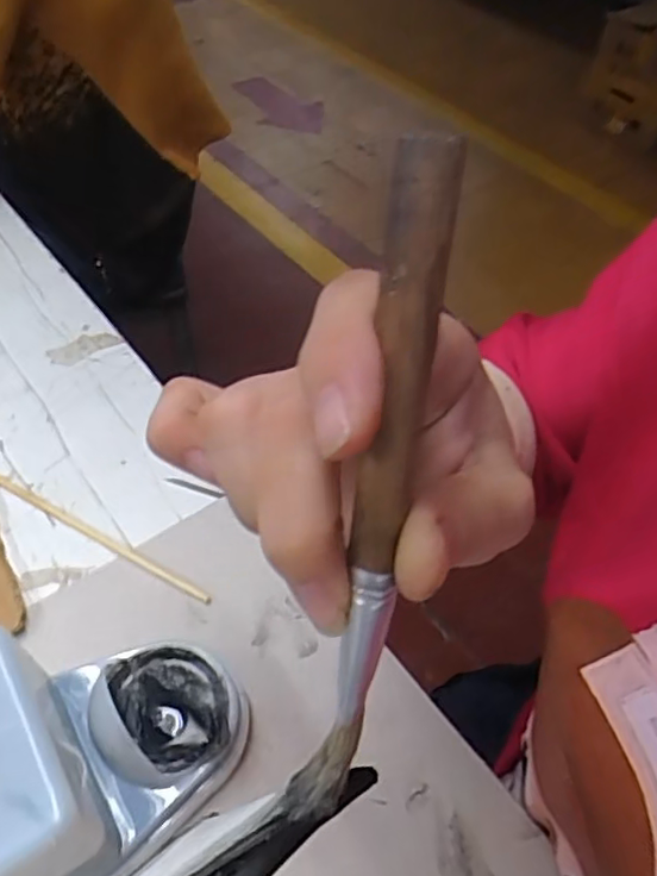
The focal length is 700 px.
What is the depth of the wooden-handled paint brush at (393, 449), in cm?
13.8
